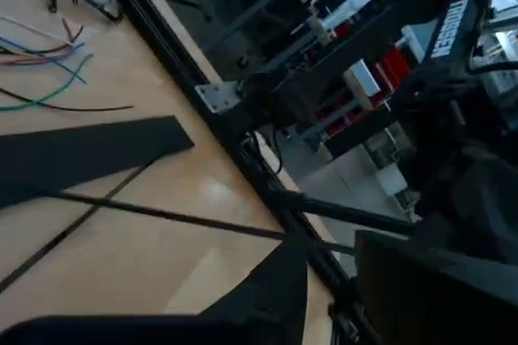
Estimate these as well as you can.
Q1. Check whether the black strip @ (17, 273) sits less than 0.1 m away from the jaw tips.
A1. No

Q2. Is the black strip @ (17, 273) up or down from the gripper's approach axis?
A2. Down

